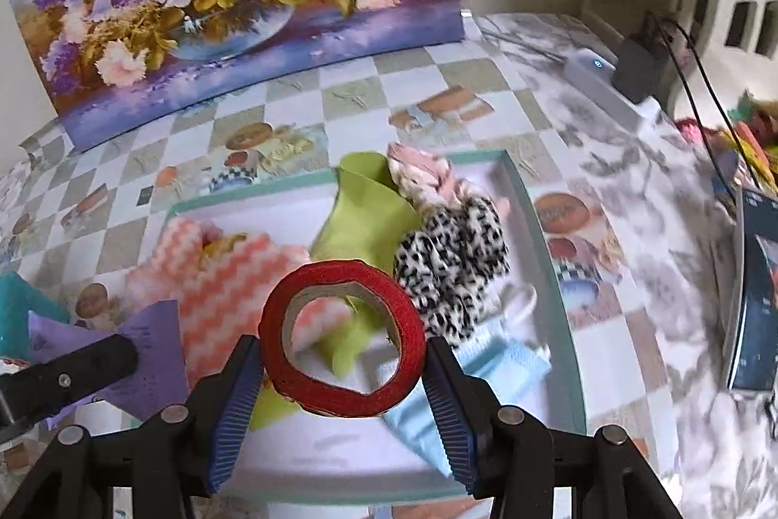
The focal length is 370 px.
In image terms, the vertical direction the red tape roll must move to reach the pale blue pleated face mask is down.
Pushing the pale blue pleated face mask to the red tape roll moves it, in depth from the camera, closer
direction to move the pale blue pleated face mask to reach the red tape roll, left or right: left
